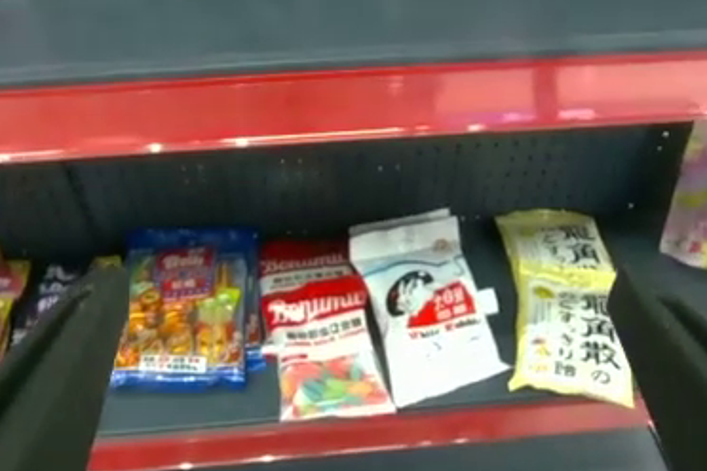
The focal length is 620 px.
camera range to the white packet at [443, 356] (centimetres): 70.4
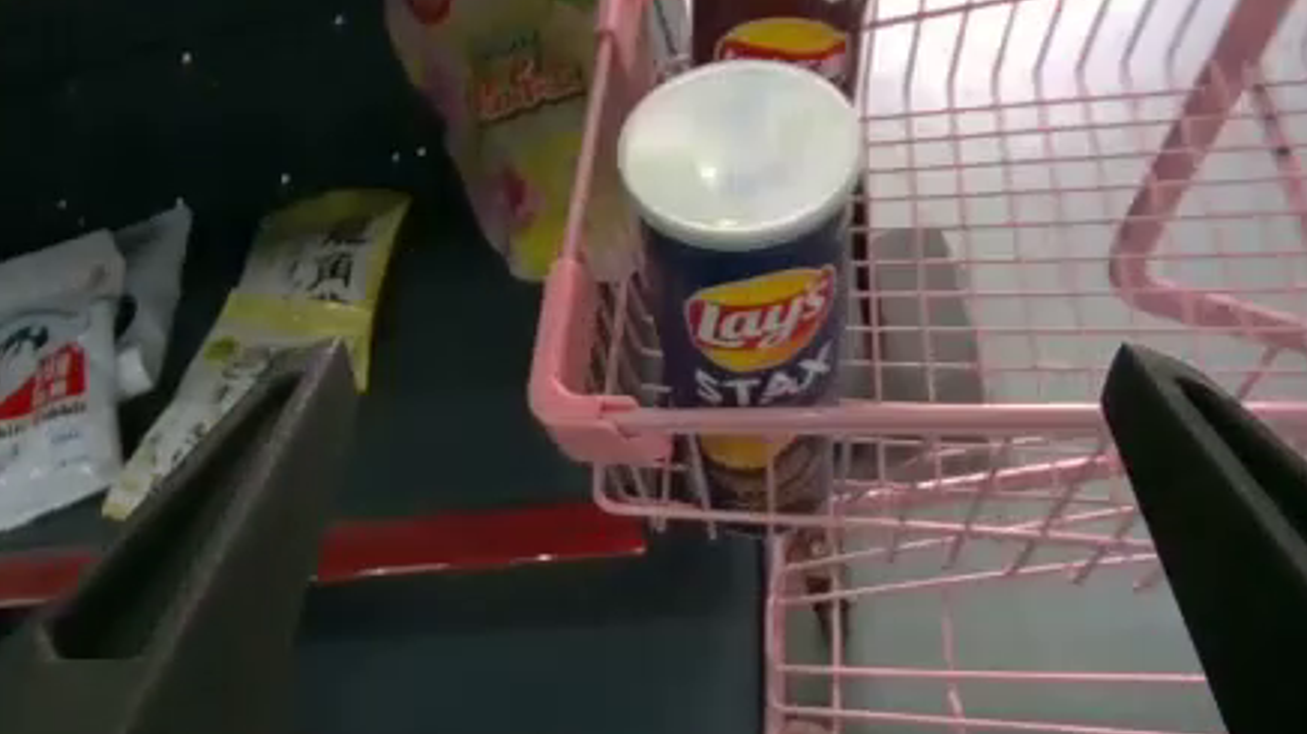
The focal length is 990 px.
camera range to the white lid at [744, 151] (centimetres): 27.8
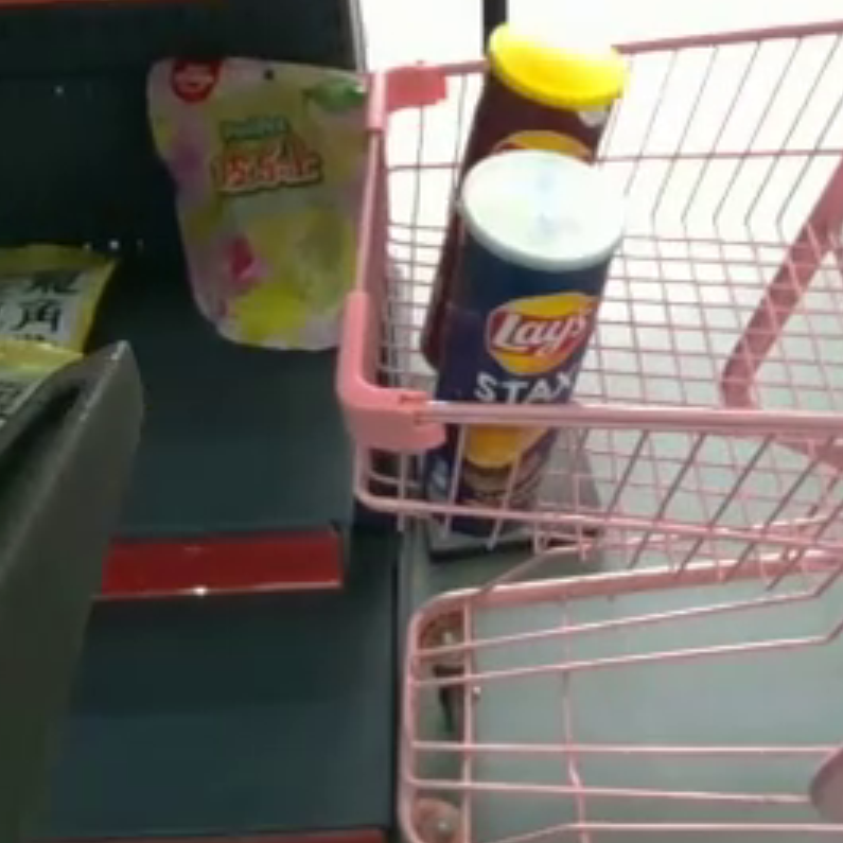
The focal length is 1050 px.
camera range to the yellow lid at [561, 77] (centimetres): 50.0
